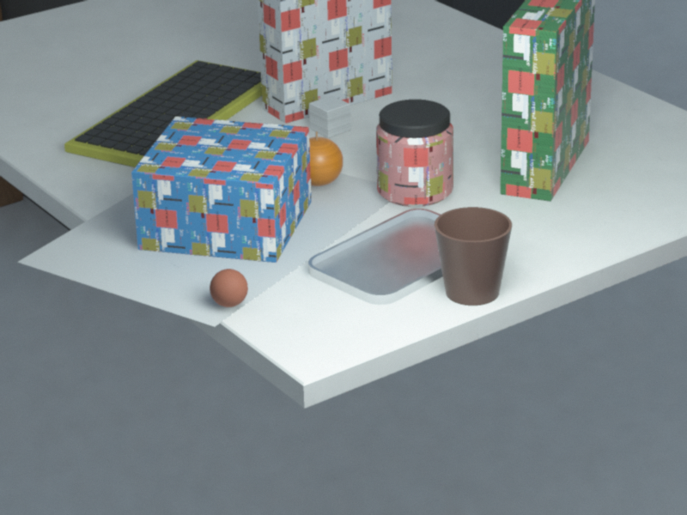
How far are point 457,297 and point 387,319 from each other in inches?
3.09

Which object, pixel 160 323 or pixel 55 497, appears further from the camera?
pixel 160 323

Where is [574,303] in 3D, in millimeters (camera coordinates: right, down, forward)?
(454, 90, 3591)

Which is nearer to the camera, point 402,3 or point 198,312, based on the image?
point 198,312

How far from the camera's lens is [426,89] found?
2.397 metres

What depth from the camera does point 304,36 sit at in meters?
2.273

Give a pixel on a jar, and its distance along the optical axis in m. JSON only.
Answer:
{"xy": [415, 153], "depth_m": 2.054}

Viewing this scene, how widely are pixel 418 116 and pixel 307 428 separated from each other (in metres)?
1.249

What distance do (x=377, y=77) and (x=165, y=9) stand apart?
1.527 ft

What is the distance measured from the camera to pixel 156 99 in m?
2.344

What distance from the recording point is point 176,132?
205.8 centimetres

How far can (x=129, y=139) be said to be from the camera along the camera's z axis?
2237mm

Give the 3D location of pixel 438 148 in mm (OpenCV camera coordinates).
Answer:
(107, -123, 2060)

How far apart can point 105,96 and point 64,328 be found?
122.3 centimetres

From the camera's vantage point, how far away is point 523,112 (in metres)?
2.058

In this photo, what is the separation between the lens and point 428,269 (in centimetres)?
195.3

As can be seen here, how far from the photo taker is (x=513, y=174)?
6.885 ft

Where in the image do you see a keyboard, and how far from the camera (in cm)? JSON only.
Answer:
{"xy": [164, 103], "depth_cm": 233.3}

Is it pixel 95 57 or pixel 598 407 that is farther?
pixel 598 407
